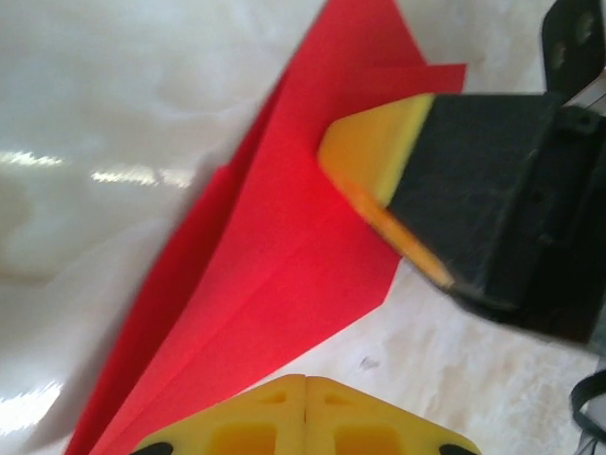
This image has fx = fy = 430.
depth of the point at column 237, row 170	13cm
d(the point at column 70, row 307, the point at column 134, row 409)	4cm
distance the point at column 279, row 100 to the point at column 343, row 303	8cm
